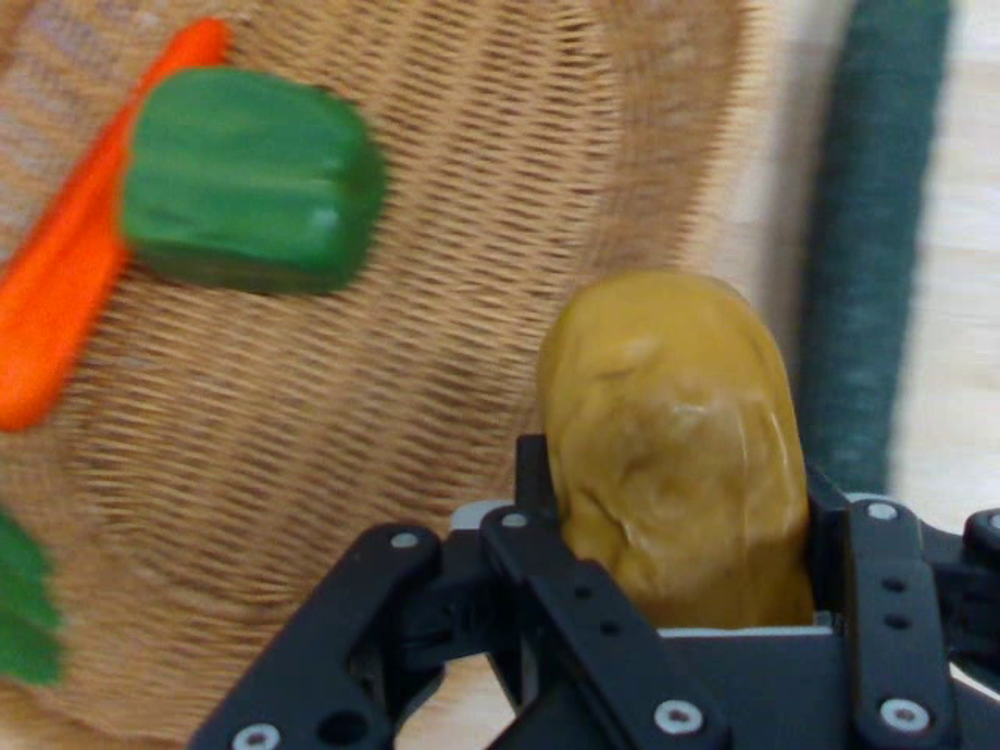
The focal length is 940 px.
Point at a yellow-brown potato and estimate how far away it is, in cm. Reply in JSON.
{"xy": [675, 446], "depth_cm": 15.2}
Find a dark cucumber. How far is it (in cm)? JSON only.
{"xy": [875, 235], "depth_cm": 30.5}
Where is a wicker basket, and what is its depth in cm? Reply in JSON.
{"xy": [469, 235], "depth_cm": 35.4}
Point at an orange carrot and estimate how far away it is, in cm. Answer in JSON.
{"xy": [71, 289], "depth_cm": 33.1}
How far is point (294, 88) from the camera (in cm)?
31.2
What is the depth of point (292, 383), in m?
0.349
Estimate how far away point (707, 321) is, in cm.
16.7
